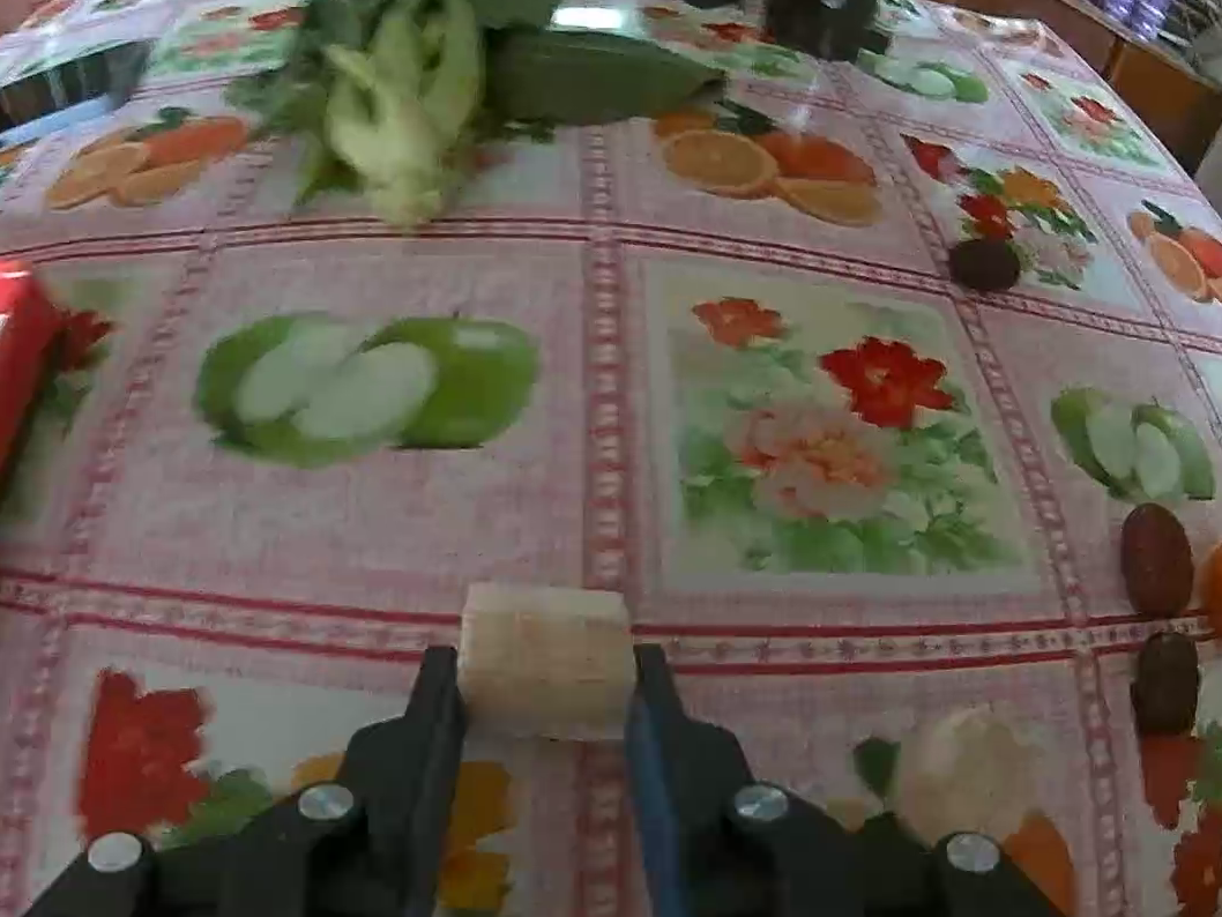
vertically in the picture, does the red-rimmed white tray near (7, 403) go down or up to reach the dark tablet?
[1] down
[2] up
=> 2
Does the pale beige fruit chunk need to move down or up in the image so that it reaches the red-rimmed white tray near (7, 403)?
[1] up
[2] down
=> 1
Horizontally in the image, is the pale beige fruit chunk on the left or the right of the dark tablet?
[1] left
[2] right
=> 2
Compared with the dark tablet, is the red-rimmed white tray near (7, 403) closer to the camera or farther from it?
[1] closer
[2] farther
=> 1
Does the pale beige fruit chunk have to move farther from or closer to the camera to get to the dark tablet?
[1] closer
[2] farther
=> 2
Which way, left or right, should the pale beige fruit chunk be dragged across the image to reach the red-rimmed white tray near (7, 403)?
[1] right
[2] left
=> 2
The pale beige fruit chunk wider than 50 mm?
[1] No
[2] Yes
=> 1
